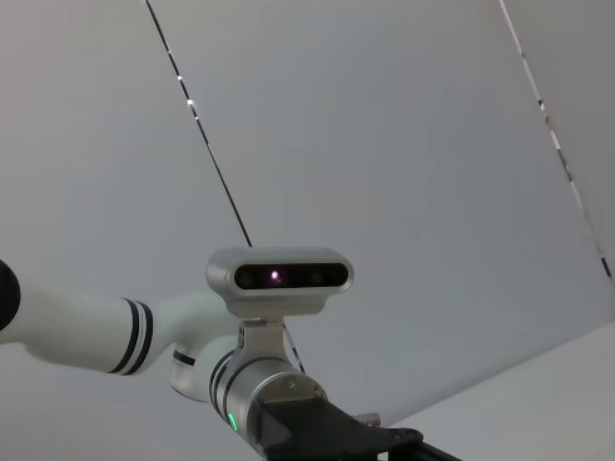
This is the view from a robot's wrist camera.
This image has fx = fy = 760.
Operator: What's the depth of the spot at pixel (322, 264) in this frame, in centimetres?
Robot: 46.2
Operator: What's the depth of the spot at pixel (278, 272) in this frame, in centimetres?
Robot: 45.8
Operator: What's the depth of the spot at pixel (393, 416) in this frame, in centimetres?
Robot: 93.3
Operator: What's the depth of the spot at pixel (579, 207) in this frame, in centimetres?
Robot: 95.7
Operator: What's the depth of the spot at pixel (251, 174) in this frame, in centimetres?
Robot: 90.9
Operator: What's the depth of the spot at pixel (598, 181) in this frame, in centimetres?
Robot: 90.2
